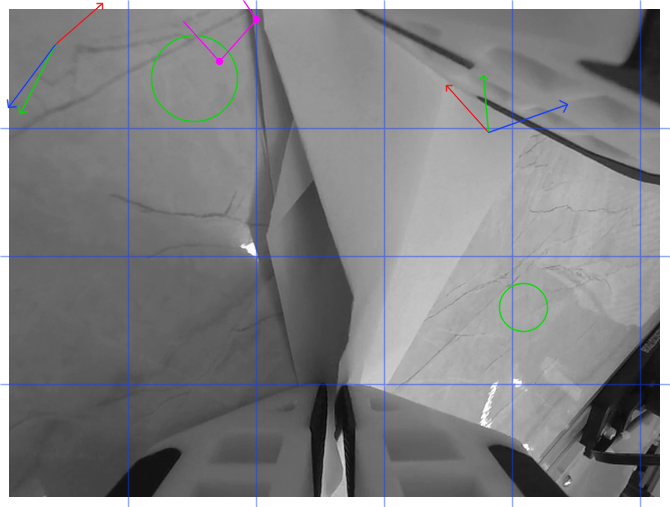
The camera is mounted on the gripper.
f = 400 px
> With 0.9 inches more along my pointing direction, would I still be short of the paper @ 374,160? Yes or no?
no
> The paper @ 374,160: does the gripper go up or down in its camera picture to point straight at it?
up
